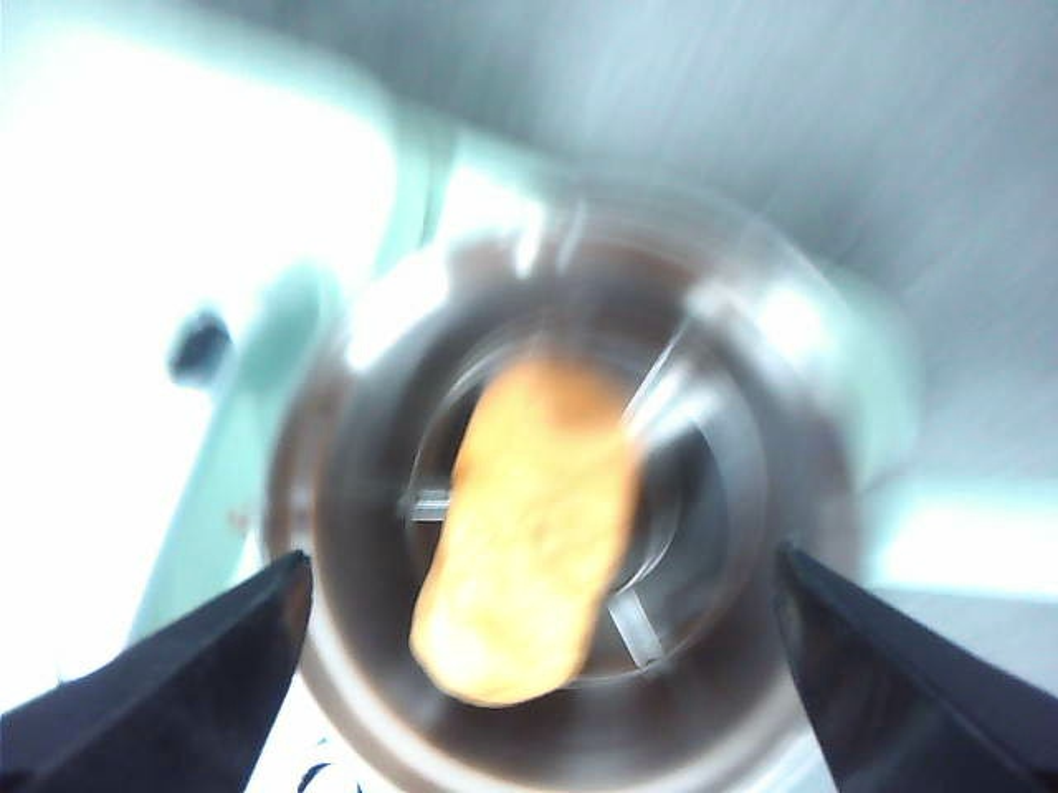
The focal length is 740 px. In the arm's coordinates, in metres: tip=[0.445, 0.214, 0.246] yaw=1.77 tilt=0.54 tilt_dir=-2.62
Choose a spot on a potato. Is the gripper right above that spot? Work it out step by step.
Potato: at (546, 478)
Going straight down, the gripper lands at: (593, 545)
Offset right in the image ≈ -0.012 m
Offset up in the image ≈ 0.017 m
Image right, in the arm's axes = (cos(yaw), sin(yaw)) = (cos(1.77), sin(1.77)) = (-0.198, 0.980)
Image up, in the arm's axes = (-sin(yaw), cos(yaw)) = (-0.980, -0.198)
Move = offset right × image right + offset up × image up = -0.012 × (-0.198, 0.980) + 0.017 × (-0.980, -0.198) = (-0.014, -0.015) m
Goal = tip + move = (0.445, 0.214) + (-0.014, -0.015) = (0.431, 0.199) m
Distance to move = √((-0.014)² + (-0.015)²) = 0.021 m
Lined up (within 0.02 m)? 0.021 ≥ 0.02, so no
